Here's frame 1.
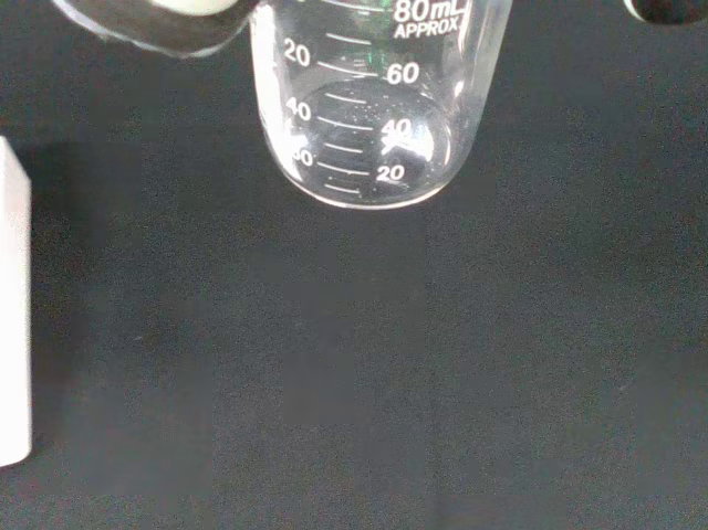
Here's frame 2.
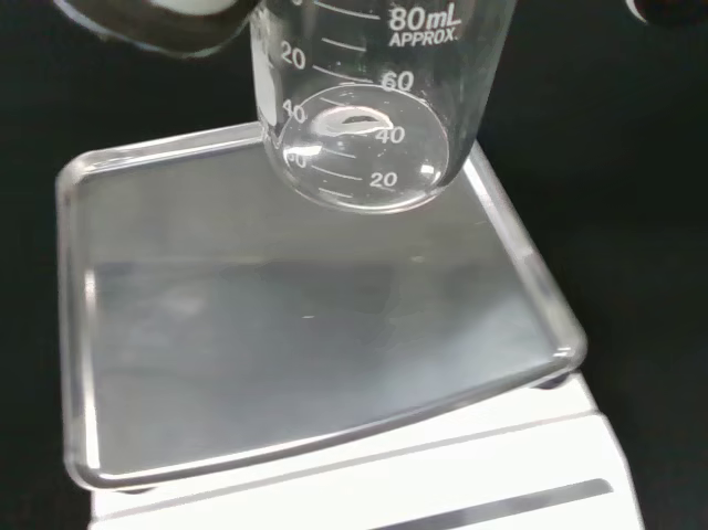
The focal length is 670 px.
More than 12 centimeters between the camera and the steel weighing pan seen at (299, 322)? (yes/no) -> yes
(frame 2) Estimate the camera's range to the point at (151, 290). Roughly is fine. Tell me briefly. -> About 27 centimeters from the camera.
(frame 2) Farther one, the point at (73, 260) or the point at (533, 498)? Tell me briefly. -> The point at (73, 260), I'd say.
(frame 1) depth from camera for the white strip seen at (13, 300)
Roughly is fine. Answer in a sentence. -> Its depth is about 42 centimeters.
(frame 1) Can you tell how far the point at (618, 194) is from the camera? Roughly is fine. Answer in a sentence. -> It's about 49 centimeters away.
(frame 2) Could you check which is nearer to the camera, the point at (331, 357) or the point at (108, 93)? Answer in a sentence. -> I'd say the point at (331, 357).
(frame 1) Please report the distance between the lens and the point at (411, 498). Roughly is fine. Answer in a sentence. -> That's 38 centimeters.
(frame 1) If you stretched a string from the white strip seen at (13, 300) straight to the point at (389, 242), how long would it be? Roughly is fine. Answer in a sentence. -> The distance is about 24 centimeters.
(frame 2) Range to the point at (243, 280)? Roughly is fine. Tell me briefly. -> Approximately 28 centimeters.
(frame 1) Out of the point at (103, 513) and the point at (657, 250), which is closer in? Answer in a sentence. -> The point at (103, 513) is nearer.
